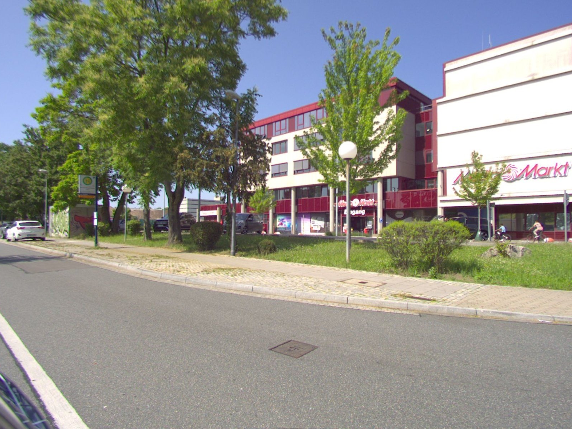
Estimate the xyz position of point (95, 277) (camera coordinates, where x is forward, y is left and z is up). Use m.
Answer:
(9.15, 4.82, -1.55)

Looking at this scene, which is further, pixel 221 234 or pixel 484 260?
pixel 221 234

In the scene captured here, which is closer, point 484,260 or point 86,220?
point 484,260

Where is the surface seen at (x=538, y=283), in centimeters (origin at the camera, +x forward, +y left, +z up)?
(732, -526, -140)

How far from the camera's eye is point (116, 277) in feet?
30.8

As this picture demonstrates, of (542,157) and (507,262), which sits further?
(542,157)

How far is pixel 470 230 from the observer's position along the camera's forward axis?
8337 mm

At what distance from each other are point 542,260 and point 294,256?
736 centimetres

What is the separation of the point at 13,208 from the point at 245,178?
38.0 metres

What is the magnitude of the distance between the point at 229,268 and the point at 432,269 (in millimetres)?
5390

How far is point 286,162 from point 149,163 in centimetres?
3711

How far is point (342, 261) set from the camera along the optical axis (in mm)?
10235

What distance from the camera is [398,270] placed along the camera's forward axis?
9.23m

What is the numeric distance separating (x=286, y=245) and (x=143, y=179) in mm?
8724

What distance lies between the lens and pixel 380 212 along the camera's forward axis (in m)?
43.5

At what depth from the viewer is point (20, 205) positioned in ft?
127

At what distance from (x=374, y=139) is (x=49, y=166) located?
3855 cm

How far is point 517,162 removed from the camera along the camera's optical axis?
33.1 m

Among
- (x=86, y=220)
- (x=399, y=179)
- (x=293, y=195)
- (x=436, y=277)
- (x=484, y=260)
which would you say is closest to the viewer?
(x=436, y=277)

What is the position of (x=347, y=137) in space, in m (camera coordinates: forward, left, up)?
(11.55, -2.02, 2.44)

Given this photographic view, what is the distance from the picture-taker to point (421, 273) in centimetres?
877

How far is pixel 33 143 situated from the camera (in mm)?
40287

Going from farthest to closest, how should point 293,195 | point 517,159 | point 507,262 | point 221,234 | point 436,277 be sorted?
point 293,195 → point 517,159 → point 221,234 → point 507,262 → point 436,277
